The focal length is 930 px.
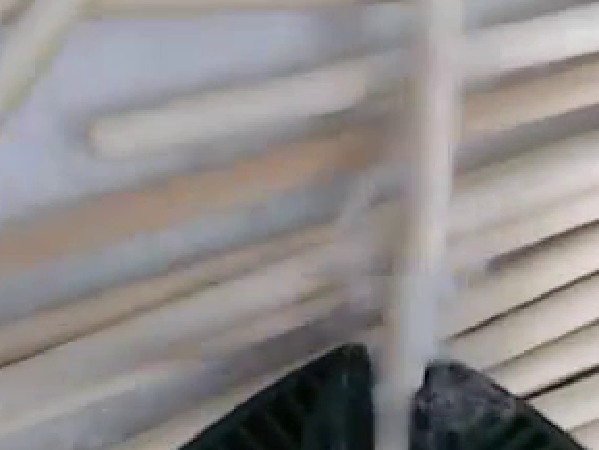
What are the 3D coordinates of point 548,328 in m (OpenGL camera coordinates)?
(0.034, -0.014, -0.125)

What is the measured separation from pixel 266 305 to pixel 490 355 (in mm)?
31

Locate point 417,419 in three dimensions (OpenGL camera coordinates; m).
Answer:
(0.015, -0.025, -0.118)

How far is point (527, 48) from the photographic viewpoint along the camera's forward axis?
0.118m

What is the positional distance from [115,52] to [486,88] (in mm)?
48

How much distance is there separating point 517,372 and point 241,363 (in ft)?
0.126

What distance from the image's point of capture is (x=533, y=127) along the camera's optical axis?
0.403 feet

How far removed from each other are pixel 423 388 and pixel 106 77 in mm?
57

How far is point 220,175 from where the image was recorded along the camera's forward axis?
0.124m

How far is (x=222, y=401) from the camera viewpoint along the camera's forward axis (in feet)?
0.434

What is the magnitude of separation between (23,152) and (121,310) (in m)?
0.024

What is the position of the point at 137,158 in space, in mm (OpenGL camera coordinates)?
(-21, 9, -125)

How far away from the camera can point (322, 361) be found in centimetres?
12.6

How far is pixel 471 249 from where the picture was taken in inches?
4.88

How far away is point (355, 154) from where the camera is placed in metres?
0.124

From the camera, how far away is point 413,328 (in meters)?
0.126

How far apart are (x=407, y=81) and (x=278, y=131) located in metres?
0.018

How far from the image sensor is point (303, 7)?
120 millimetres
